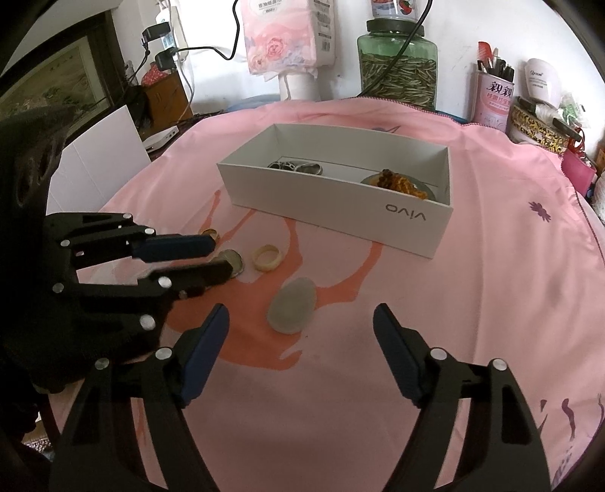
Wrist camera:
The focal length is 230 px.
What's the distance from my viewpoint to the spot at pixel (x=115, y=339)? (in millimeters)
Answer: 63
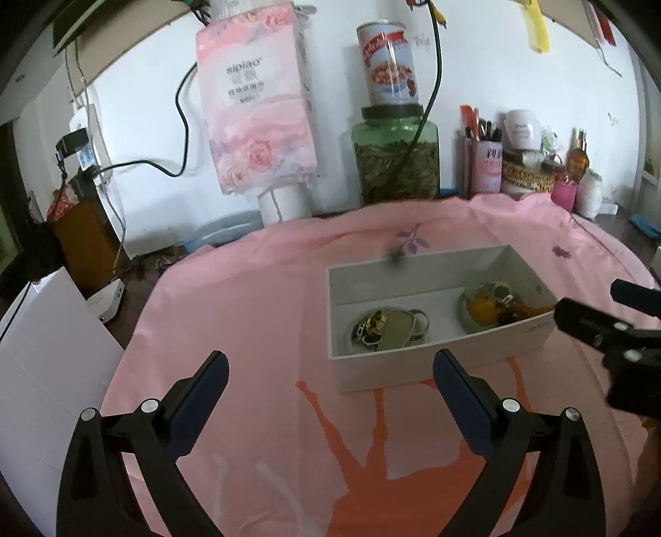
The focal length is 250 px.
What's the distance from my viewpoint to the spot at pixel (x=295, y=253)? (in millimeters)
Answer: 311
